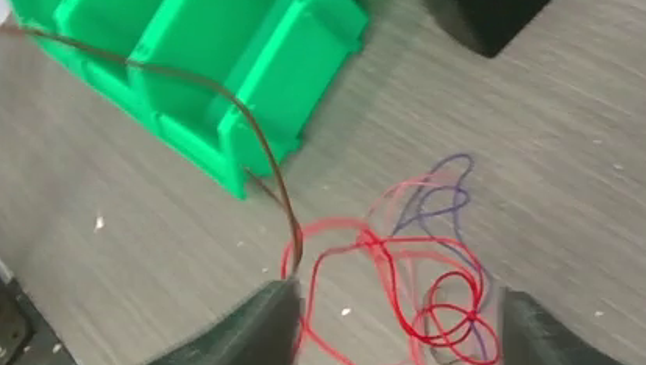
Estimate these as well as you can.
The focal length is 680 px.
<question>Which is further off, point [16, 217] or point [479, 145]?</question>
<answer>Point [16, 217].</answer>
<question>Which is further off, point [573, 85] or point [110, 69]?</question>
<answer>Point [110, 69].</answer>
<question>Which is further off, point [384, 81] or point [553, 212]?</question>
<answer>Point [384, 81].</answer>
